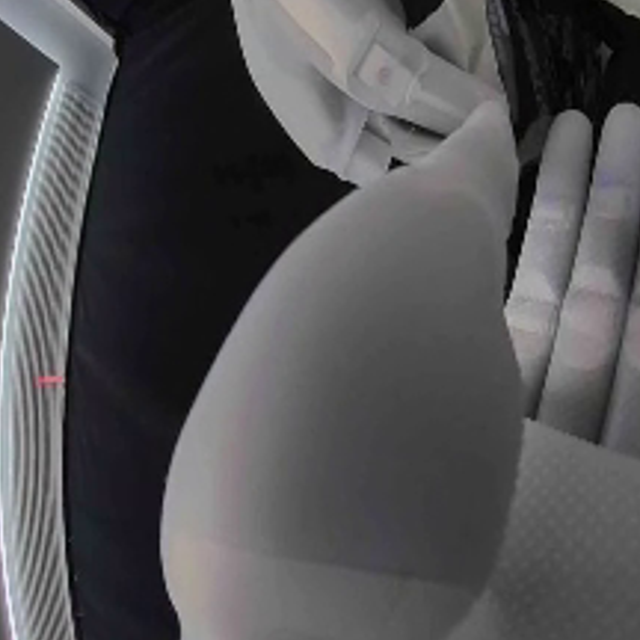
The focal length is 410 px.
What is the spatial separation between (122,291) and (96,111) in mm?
606

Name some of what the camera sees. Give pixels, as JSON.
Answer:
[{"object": "packet", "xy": [534, 37]}]

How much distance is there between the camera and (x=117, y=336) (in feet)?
3.394

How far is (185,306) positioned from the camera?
2.901ft

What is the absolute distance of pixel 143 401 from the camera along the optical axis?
93.6 cm

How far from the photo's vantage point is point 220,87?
926 mm

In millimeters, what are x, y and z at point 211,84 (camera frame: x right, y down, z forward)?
(-293, -452, 948)

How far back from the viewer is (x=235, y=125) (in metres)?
0.871

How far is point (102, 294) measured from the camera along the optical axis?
110.7 cm

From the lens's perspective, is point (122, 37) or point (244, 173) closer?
point (244, 173)

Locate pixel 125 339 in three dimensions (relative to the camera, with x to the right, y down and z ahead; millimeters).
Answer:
(-494, 52, 1008)

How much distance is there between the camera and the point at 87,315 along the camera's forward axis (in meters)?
1.151

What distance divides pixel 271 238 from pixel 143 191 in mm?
506

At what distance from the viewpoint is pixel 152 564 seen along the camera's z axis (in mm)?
874

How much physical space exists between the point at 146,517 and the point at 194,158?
0.665 metres

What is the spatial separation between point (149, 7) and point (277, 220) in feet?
3.268

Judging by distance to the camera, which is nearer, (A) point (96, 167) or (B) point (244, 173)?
(B) point (244, 173)
